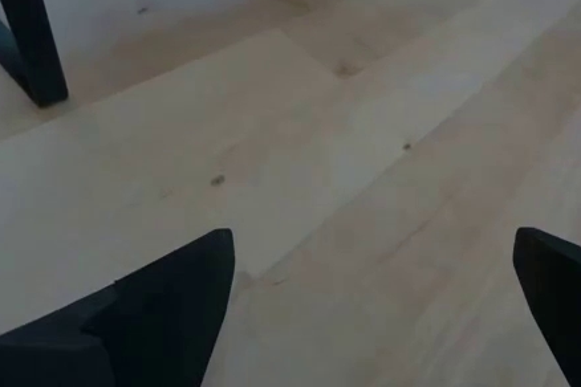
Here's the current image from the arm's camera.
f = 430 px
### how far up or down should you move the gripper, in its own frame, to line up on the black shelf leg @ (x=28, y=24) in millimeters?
Up: 54 millimeters

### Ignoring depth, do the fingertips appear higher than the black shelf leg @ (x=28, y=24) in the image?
No

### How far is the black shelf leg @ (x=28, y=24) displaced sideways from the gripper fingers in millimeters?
Left: 106 millimeters

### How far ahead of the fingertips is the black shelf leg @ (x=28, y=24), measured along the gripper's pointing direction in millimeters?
43 millimeters

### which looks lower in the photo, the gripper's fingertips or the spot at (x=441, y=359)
The spot at (x=441, y=359)

